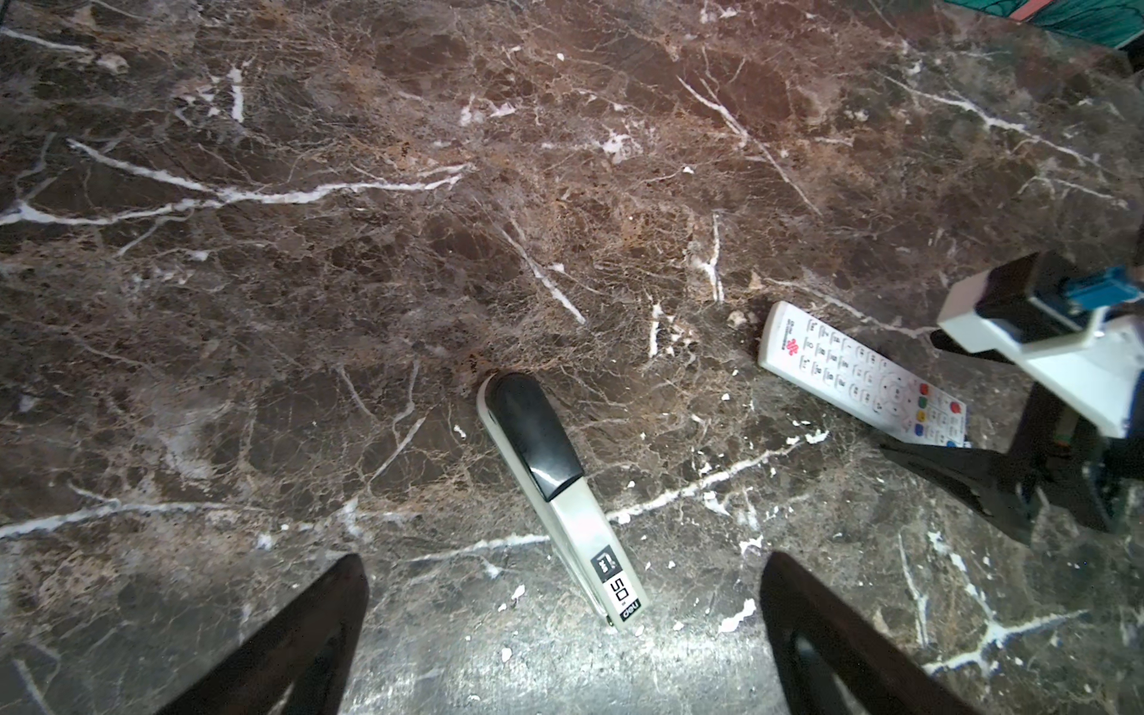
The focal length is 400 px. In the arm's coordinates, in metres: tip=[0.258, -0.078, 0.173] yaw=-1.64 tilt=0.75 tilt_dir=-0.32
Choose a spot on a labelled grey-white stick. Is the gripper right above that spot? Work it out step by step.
Labelled grey-white stick: pixel (557, 489)
Going straight down, the gripper lands at: (496, 504)
Error right in the image ≈ 0.026 m
Error up in the image ≈ 0.011 m
Image right, in the arm's axes = (cos(yaw), sin(yaw)) = (cos(-1.64), sin(-1.64)) = (-0.069, -0.998)
Image up, in the arm's axes = (-sin(yaw), cos(yaw)) = (0.998, -0.069)
Move = error right × image right + error up × image up = 0.026 × (-0.069, -0.998) + 0.011 × (0.998, -0.069) = (0.009, -0.027) m
Target = tip + move = (0.258, -0.078) + (0.009, -0.027) = (0.267, -0.105) m
Length of the move = √(0.009² + (-0.027)²) = 0.028 m
Lined up (within 0.02 m)? 0.028 ≥ 0.02, so no
